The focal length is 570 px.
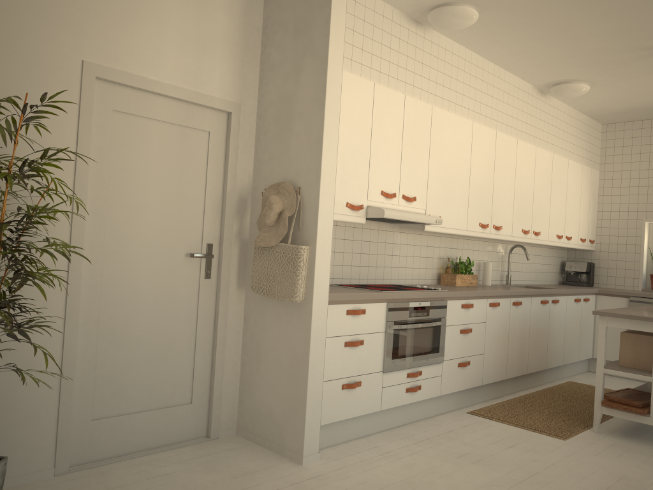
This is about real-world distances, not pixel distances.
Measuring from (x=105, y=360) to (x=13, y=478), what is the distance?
0.65 metres

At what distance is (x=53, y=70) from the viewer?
106 inches

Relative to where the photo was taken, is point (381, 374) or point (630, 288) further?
point (630, 288)

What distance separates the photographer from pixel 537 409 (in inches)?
178

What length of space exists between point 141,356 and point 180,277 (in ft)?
1.59

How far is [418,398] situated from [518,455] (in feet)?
2.46

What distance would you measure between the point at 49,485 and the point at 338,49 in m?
2.66

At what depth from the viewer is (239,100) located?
3.45 meters

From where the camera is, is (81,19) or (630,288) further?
(630,288)

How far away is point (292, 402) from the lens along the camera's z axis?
317cm

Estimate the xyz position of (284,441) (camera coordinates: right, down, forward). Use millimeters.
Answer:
(-240, 1133, 3199)

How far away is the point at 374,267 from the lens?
4.41 metres

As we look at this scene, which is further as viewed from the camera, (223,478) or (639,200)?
(639,200)

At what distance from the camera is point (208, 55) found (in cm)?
328

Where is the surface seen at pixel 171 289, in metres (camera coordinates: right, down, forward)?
(-0.88, 0.27, 3.20)

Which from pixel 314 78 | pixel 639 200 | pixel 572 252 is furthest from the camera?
pixel 572 252

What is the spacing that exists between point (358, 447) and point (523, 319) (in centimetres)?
231

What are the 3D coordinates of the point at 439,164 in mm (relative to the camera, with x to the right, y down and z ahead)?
(876, -596, 4401)

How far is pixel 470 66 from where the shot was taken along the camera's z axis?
15.4 ft

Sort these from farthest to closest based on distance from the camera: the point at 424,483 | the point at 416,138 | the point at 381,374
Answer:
the point at 416,138 → the point at 381,374 → the point at 424,483

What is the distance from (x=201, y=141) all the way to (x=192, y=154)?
0.10 m

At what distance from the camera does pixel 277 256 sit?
10.6 ft

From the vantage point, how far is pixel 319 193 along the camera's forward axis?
3.11 meters
